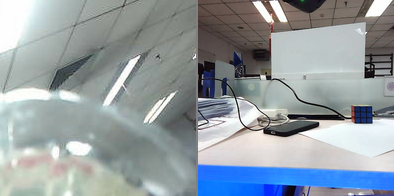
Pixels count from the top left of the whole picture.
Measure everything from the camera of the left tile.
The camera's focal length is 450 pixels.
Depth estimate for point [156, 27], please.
~192 in.
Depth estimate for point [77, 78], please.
~183 in.
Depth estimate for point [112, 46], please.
~179 in.
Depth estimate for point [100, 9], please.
~149 in.
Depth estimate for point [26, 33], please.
~132 in.
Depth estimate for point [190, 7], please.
~198 in.
